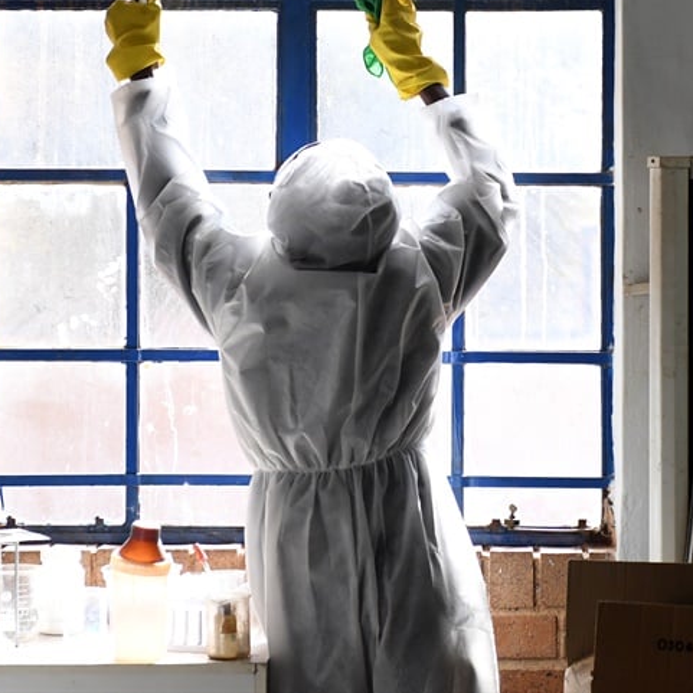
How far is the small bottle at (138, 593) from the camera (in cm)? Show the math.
Edges: (138, 523), (138, 664)
Real span ≈ 24.2 cm
Apparent span = 664 - 523 = 141 px
Focal length ≈ 1400 px
Depth = focal length * real span / apparent span = 1400 * 24.2 / 141 = 240.3 cm
